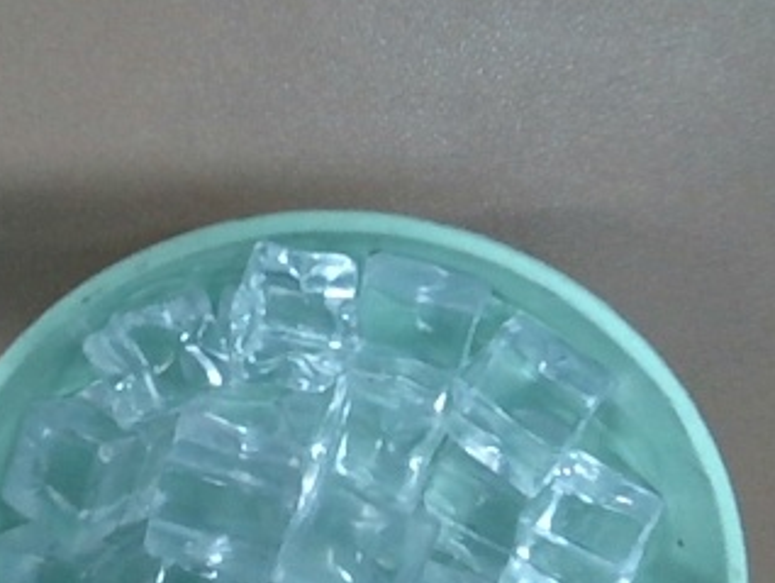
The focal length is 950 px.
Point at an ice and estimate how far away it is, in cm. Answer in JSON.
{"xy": [530, 391], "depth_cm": 16.0}
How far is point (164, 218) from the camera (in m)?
0.189
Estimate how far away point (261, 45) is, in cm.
18.2
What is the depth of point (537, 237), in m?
0.190
